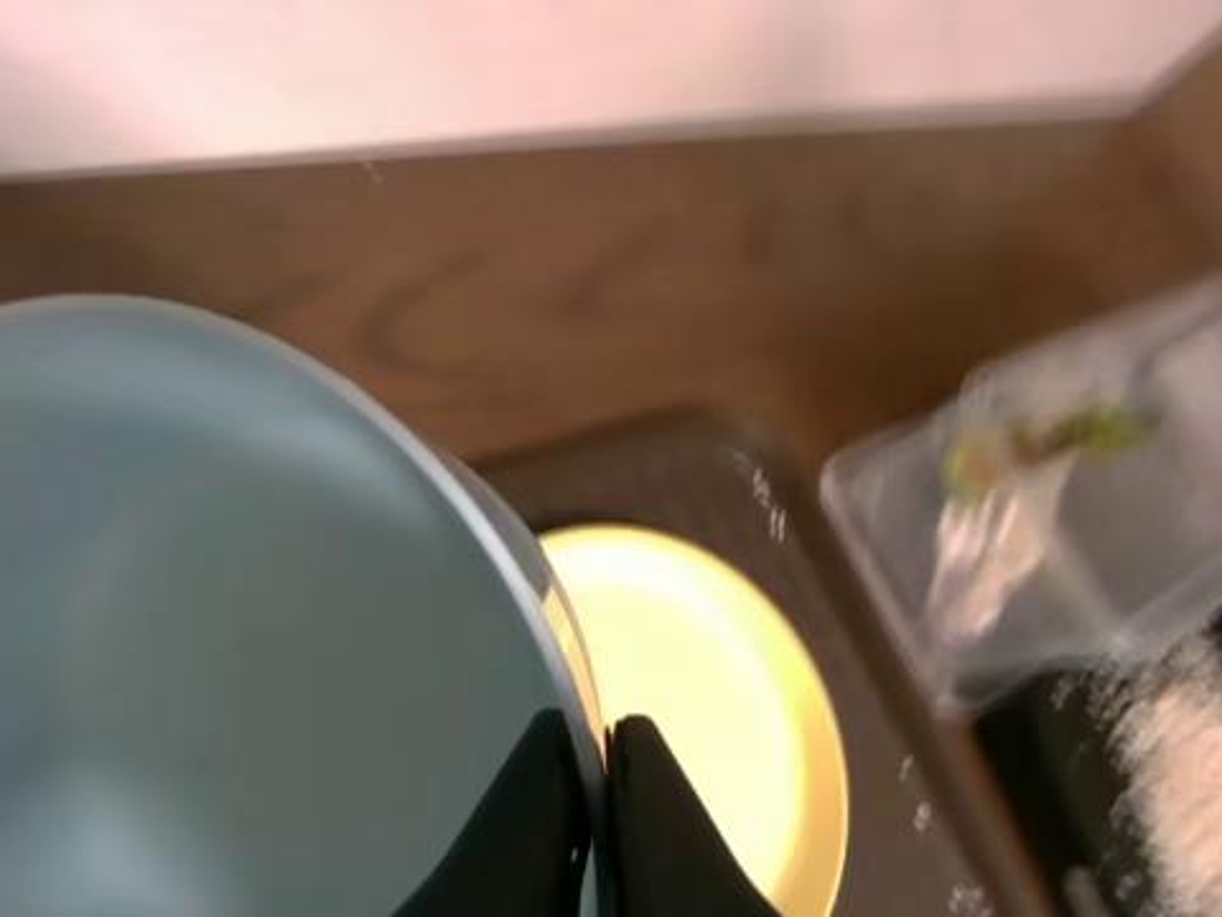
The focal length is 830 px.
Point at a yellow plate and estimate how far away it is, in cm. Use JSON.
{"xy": [701, 663], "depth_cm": 35.6}
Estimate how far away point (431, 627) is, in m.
0.126
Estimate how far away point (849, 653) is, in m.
0.391
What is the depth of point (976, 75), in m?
0.616
